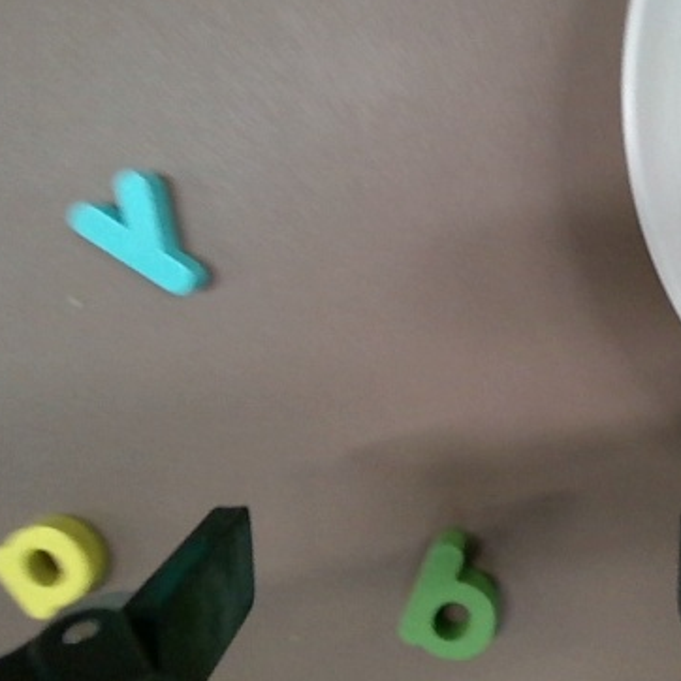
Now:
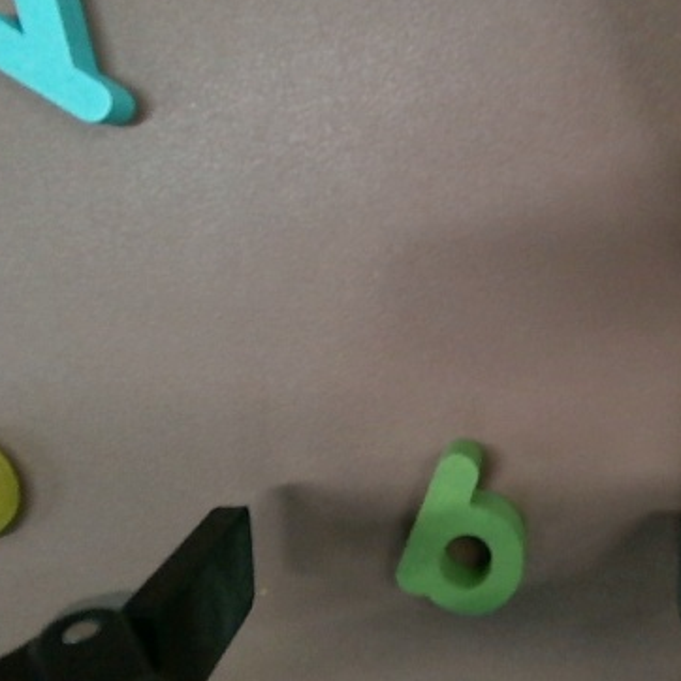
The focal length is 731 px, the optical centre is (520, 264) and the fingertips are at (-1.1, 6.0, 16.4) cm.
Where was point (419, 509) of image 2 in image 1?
[415, 582]
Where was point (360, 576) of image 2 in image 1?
[368, 630]
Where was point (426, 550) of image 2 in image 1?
[420, 612]
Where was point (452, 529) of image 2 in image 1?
[441, 597]
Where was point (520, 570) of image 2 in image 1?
[494, 628]
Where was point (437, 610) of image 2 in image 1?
[427, 657]
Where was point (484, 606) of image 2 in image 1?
[465, 654]
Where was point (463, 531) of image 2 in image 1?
[450, 599]
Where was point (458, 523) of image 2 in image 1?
[446, 593]
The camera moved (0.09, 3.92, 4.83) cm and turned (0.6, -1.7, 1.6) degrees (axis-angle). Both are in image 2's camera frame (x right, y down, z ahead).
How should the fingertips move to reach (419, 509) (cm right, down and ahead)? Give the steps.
Same point in image 1: (415, 582)
Lens distortion: small
With the camera's turn undone = (415, 582) rotated by (-0.6, 1.7, -1.6) degrees = (446, 592)
Parallax in y = 592 - 509 = 83 px
Pixels from centre = 592 - 264 = 328 px
Depth = (focal length * move down - pixels from centre * move ahead) / parallax = (731 * 3.92 - 328 * 4.83) / 83 = (2865.52 - 1584.24) / 83 = 1281.28 / 83 = 15.4 cm
Right of the camera = (x - centre x) * depth / focal length = (419 - 520) * 15.4 / 731 = -2.1 cm
Down from the camera = (y - centre y) * depth / focal length = (509 - 264) * 15.4 / 731 = 5.2 cm
Offset = (right, down, depth) - fingertips = (-2.1, 5.2, 15.4) - (-1.1, 6.0, 16.4) = (-1.0, -0.8, -1.0) cm
Is that point where the fingertips would close? yes
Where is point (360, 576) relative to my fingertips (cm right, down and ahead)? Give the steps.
Same point in image 1: (368, 630)
Lens distortion: small
With the camera's turn undone = (368, 630) rotated by (-0.6, 1.7, -1.6) degrees = (400, 641)
Parallax in y = 641 - 576 = 65 px
Pixels from centre = 641 - 264 = 377 px
Depth = (focal length * move down - pixels from centre * move ahead) / parallax = (731 * 3.92 - 377 * 4.83) / 65 = (2865.52 - 1820.91) / 65 = 1044.61 / 65 = 16.1 cm
Right of the camera = (x - centre x) * depth / focal length = (360 - 520) * 16.1 / 731 = -3.5 cm
Down from the camera = (y - centre y) * depth / focal length = (576 - 264) * 16.1 / 731 = 6.9 cm
Offset = (right, down, depth) - fingertips = (-3.5, 6.9, 16.1) - (-1.1, 6.0, 16.4) = (-2.4, 0.9, -0.3) cm
Is that point where the fingertips would close? maybe
